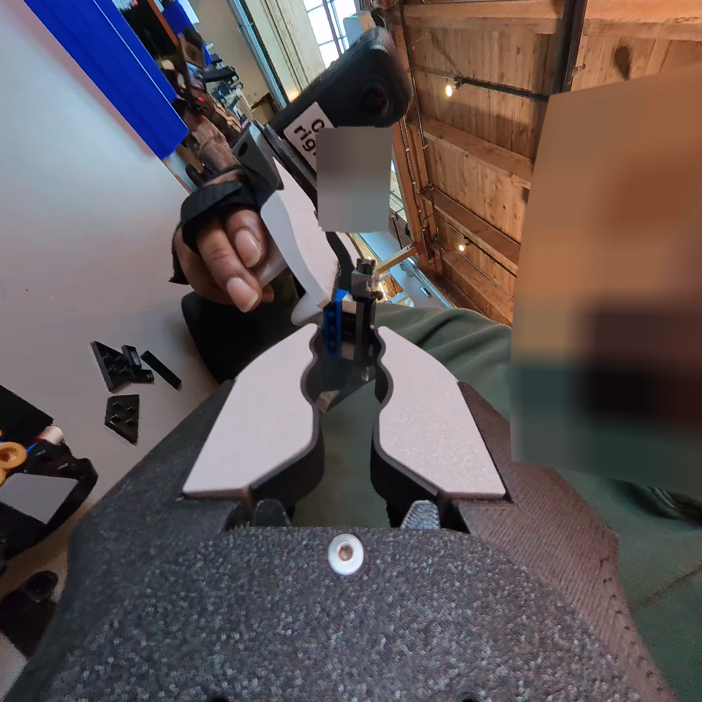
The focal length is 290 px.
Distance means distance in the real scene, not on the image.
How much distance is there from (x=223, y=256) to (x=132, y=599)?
13.0 cm

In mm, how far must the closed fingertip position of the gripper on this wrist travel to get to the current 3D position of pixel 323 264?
35

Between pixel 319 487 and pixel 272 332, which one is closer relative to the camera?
pixel 319 487

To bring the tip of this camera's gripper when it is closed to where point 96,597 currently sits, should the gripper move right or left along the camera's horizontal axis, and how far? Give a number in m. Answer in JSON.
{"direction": "left", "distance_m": 0.039}

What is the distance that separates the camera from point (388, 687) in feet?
0.12

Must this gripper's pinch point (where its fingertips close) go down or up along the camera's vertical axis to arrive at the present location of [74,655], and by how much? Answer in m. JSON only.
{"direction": "down", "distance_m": 0.049}

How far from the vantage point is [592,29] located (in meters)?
1.98

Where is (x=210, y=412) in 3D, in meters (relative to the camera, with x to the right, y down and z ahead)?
(-0.039, 0.017, 0.081)

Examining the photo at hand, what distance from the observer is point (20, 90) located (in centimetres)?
23.3

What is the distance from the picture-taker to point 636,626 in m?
0.17

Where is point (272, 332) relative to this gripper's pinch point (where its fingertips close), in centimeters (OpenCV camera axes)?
(-8.9, -1.2, 19.2)

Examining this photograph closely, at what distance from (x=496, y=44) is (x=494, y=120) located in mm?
682

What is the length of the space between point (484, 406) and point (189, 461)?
7.8cm

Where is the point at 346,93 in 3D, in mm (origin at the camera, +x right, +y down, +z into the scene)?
(-3, -155, 177)

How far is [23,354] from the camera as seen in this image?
0.13 metres

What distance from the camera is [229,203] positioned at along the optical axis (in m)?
0.14

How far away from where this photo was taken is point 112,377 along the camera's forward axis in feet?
0.54

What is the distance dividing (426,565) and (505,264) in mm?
5370

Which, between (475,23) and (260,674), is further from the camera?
(475,23)

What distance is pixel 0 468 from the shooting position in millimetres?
85

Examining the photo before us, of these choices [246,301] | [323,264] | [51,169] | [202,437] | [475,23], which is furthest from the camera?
[475,23]

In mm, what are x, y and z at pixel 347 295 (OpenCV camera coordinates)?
(-2, -24, 130)

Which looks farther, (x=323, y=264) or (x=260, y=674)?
(x=323, y=264)

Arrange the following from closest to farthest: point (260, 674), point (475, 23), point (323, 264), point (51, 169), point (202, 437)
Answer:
point (260, 674) < point (202, 437) < point (323, 264) < point (51, 169) < point (475, 23)

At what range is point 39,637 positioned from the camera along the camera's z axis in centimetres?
9.0

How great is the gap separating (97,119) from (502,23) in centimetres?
369.8

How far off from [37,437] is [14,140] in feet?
0.73
